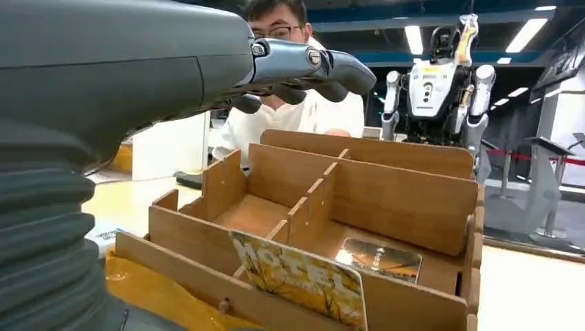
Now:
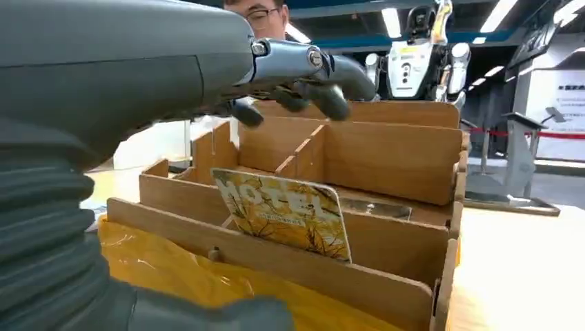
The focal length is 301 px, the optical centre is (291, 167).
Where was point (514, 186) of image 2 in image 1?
[537, 214]
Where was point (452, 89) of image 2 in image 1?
[474, 112]
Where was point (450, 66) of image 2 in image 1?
[474, 87]
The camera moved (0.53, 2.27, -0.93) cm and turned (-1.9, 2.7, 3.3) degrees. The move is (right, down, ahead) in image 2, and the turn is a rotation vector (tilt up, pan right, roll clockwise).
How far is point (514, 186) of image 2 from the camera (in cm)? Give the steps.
In image 1: (537, 214)
Lens distortion: small
Corrected for the turn = (537, 214) rotated by (1.9, -2.7, -3.3) degrees = (515, 189)
Parallax in y = 189 − 186 = 3 px, too small to triangulate
Estimated depth ≈ 300.5 cm
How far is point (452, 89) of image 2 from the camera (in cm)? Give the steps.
In image 1: (474, 112)
Lens distortion: small
Corrected for the turn = (474, 112) rotated by (1.9, -2.7, -3.3) degrees = (453, 93)
Parallax in y = 93 − 89 = 4 px, too small to triangulate
Estimated depth ≈ 184.8 cm
